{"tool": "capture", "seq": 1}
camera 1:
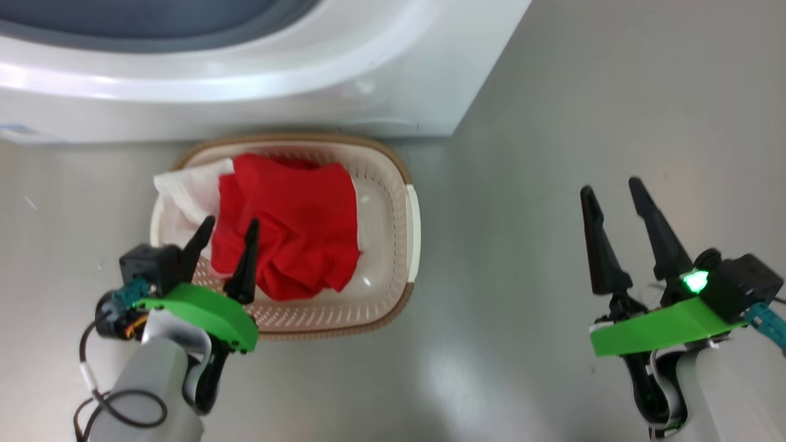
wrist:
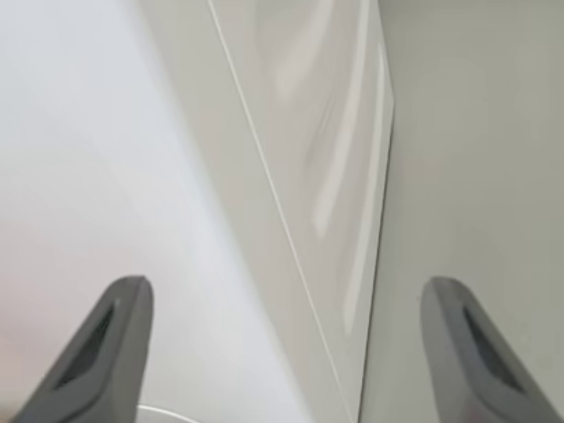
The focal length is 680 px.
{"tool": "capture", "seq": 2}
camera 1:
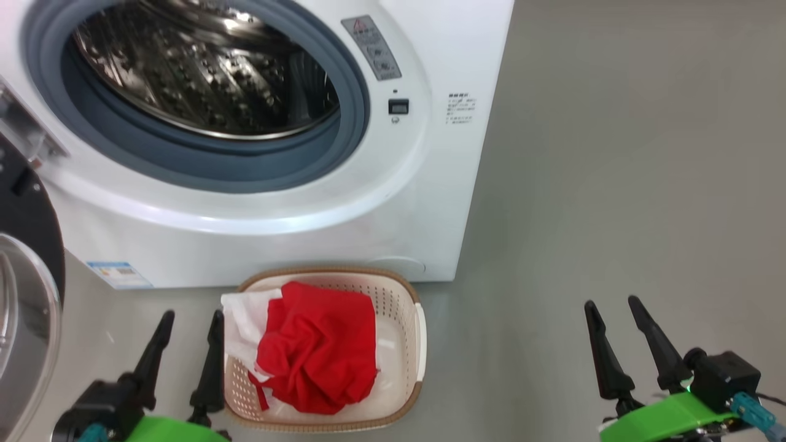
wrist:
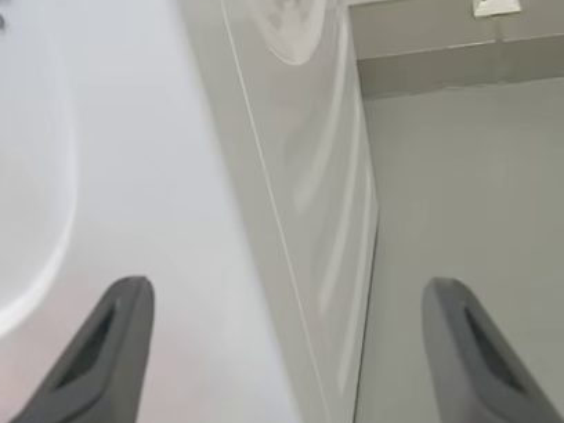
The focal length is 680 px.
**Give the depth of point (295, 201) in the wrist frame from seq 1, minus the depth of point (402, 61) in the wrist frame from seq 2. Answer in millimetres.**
-810 millimeters

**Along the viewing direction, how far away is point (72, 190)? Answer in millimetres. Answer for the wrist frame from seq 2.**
367 millimeters

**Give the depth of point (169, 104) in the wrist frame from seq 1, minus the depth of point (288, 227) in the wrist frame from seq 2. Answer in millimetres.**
-205 millimeters

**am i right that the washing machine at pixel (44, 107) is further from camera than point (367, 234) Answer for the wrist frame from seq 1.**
no

